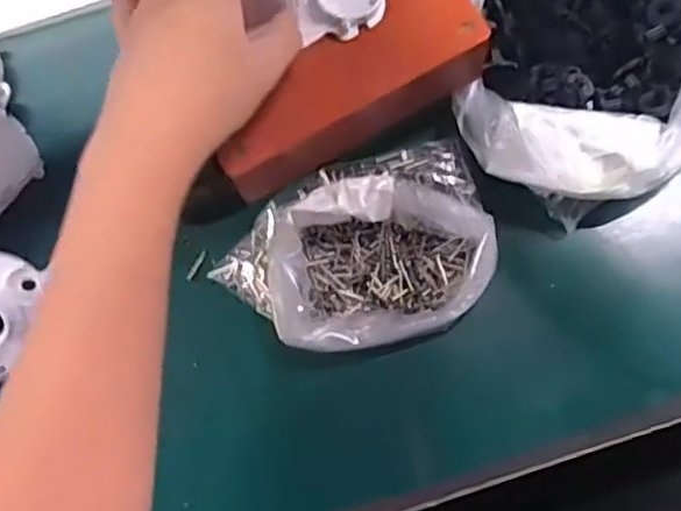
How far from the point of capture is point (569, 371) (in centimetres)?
40.2

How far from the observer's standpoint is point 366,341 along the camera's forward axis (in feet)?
1.232

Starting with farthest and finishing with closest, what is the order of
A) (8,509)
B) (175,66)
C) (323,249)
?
(323,249), (175,66), (8,509)

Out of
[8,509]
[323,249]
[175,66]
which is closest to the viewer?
[8,509]

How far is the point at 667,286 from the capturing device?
1.301ft

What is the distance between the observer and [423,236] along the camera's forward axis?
1.286 feet

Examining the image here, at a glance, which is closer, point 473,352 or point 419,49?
point 419,49

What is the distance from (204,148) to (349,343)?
12.9cm

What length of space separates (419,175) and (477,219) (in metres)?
0.044

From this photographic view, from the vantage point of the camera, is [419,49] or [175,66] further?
[419,49]

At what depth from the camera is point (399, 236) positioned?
0.396 m

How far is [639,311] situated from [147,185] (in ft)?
0.918

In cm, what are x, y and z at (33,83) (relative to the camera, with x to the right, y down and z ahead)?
(-19.3, -10.9, 45.1)

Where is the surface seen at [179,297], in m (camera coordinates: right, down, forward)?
(-0.090, 0.024, 0.403)

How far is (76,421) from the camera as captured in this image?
10.88 inches

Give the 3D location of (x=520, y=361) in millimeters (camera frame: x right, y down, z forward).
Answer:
(107, 62, 410)

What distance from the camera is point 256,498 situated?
38.9 cm

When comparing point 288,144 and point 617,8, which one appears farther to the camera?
point 617,8

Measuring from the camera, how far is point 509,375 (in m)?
0.408

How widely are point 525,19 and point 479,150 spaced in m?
0.083

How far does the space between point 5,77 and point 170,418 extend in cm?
23.9

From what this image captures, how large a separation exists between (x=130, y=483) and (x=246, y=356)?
12.8 cm

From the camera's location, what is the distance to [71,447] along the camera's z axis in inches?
10.75
